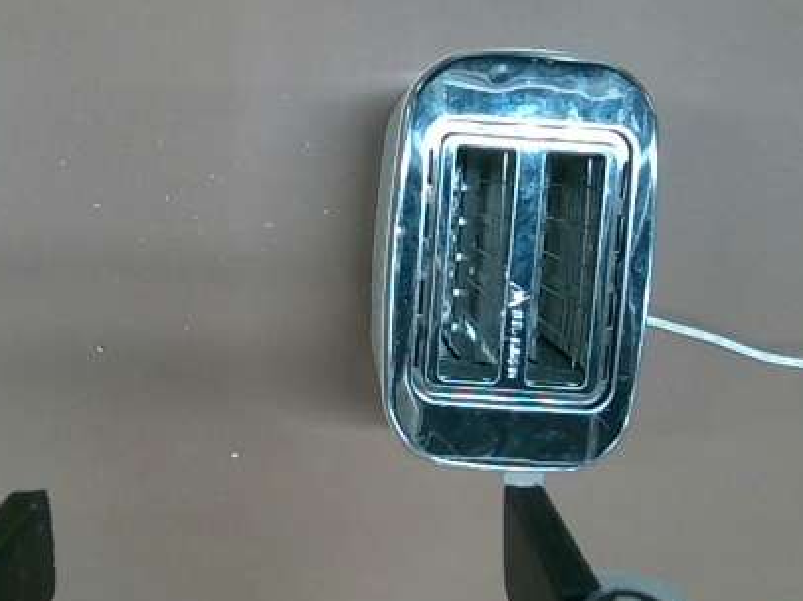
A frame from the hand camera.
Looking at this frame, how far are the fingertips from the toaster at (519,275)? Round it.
Roughly 31 cm.
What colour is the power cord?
White or light grey.
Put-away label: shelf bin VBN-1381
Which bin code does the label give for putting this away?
VBN-1381
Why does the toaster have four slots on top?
It has only two slots.
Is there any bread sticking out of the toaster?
No, there is no bread sticking out of it.
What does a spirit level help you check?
It helps you check whether a surface is perfectly horizontal or vertical.
